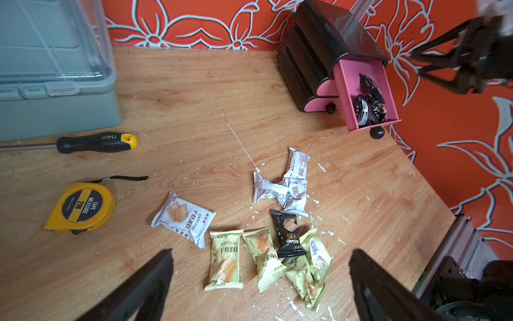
Input: To line the white packet near x=180, y=216 up horizontally with the yellow tape measure in the image, which way should it slide, right or left?
Output: left
Input: Which side of the frame should the arm head for if it wants to avoid the yellow tape measure: left or right?
Output: right
Input: Which way, right or left in the camera's view, would the black packet near x=291, y=249 move if kicked on the side turned away from the white packet near x=180, y=216?
Output: left
